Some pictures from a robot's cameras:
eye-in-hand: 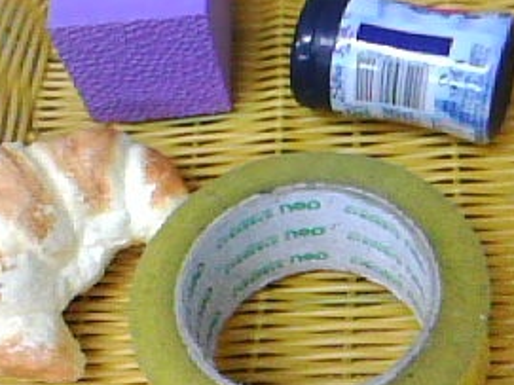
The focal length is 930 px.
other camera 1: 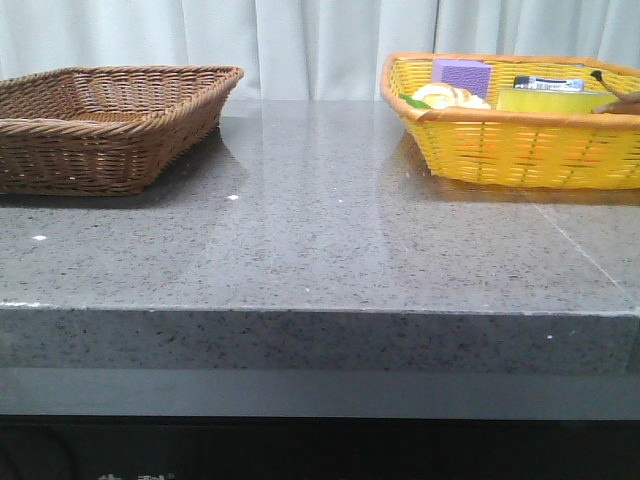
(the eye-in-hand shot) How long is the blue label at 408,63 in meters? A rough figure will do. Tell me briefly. around 0.06 meters
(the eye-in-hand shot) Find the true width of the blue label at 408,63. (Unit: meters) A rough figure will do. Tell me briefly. The blue label at 408,63: about 0.04 meters.
